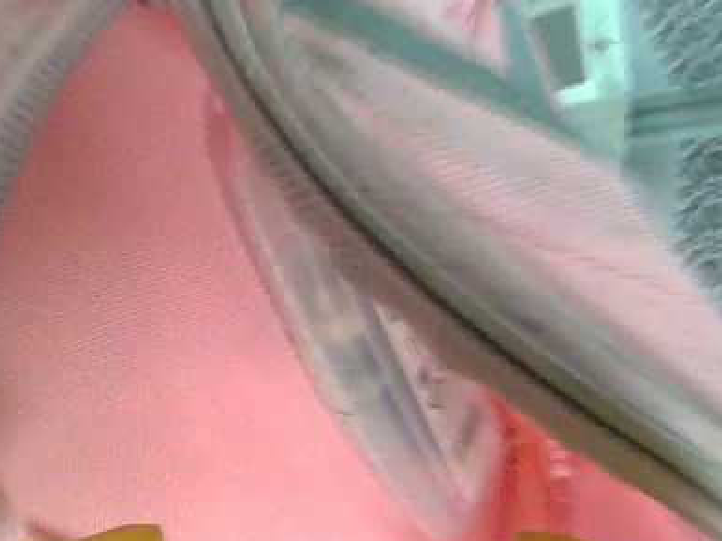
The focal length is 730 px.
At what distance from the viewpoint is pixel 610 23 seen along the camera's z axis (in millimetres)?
597

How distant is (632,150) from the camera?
0.827 m

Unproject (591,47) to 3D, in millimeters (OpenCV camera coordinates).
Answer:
(174, -169, 563)

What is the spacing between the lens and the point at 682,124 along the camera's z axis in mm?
795

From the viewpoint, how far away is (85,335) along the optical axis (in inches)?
5.44

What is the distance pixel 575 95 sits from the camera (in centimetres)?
55.9

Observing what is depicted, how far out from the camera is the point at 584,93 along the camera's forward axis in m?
0.555

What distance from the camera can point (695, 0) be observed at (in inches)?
26.11

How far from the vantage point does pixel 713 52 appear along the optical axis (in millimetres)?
721

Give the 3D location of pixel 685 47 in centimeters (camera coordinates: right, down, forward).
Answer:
(31.4, -21.6, 72.1)

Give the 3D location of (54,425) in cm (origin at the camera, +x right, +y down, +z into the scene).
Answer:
(-5.8, 2.9, 13.3)

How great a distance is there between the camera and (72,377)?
136 mm
